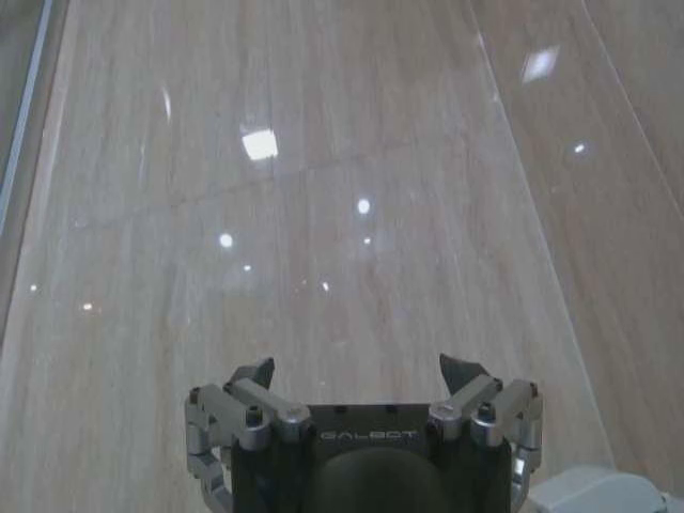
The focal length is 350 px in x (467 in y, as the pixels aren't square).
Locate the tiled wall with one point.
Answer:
(321, 160)

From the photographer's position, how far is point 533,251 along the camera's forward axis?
544 mm

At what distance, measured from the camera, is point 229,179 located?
67.5 cm

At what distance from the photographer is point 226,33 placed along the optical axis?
0.826m

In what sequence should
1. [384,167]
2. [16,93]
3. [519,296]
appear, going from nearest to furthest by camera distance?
[519,296] → [384,167] → [16,93]

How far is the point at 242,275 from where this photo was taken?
1.925ft

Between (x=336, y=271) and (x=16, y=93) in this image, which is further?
(x=16, y=93)

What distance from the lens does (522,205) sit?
0.578 metres

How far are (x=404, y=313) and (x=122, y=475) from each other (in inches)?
17.56

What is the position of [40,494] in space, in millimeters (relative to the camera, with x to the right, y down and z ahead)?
(-444, 248, 483)

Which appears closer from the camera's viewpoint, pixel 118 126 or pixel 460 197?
pixel 460 197

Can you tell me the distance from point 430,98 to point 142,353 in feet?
2.053

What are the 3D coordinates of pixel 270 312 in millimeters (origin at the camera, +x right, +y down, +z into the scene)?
(-125, 59, 555)

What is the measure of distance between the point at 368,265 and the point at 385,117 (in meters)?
0.252

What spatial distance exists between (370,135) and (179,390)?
1.571 feet

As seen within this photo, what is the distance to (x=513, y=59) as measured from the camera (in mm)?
617

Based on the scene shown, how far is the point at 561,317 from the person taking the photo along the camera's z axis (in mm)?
499

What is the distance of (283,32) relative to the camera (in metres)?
0.802
